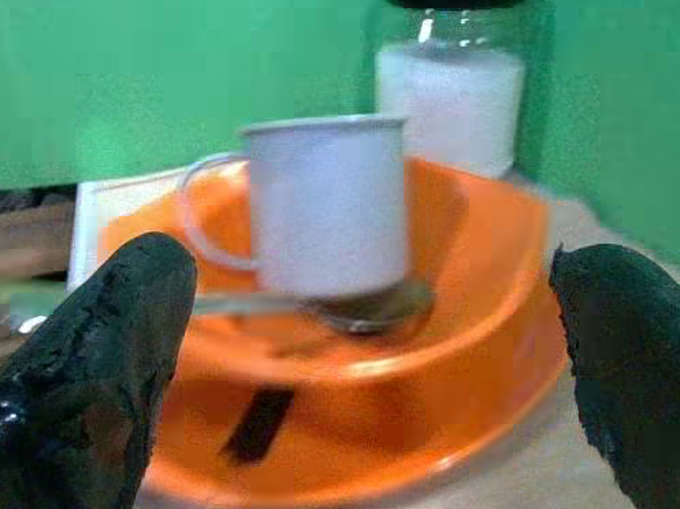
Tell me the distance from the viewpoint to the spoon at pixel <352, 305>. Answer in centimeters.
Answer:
roughly 24 cm
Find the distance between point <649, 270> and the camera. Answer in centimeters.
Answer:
roughly 8 cm
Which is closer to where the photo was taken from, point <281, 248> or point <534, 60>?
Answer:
point <281, 248>
